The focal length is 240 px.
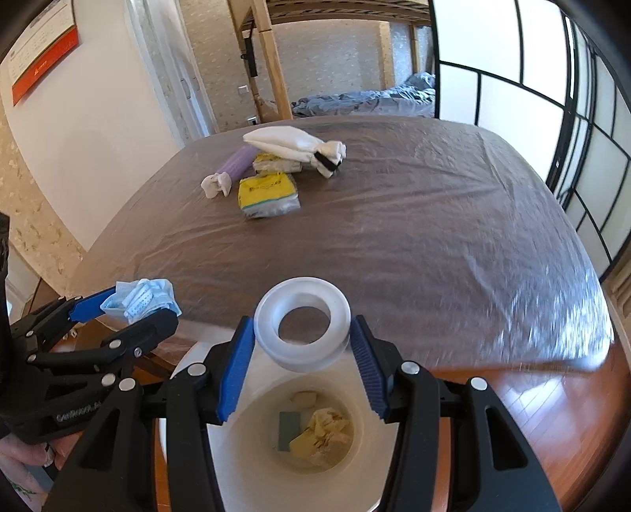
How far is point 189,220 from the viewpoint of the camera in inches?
10.15

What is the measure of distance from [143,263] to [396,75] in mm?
3221

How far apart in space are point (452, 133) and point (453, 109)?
946 millimetres

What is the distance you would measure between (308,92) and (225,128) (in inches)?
39.72

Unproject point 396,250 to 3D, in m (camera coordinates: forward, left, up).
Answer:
(0.177, -0.070, 0.013)

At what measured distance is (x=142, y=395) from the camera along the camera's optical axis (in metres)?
0.062

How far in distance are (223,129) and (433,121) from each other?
8.246ft

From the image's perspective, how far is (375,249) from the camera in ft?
0.596

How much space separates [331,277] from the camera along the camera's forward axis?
0.565 feet

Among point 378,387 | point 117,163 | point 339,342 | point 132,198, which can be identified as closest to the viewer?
point 378,387

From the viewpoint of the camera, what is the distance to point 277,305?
0.126 meters

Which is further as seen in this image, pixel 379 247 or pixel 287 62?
pixel 287 62

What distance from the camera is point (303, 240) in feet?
0.658

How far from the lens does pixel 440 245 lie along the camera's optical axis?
171 millimetres

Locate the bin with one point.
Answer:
(228, 452)

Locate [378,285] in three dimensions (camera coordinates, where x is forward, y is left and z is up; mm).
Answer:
(161, -50, -13)

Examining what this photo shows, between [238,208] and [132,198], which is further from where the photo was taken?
[132,198]

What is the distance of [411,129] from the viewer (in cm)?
32.5
